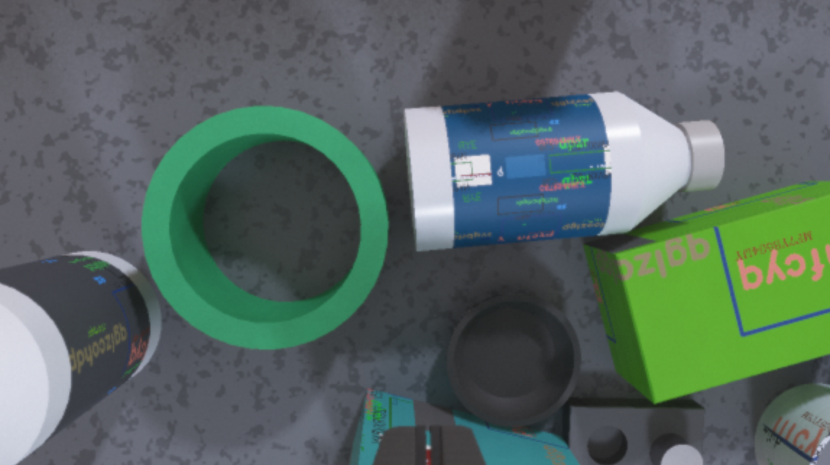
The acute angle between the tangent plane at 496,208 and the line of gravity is 63°.
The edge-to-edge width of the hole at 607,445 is 1.9cm.
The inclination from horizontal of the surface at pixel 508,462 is 90°.
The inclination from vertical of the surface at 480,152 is 74°.
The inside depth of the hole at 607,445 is 0.8cm.
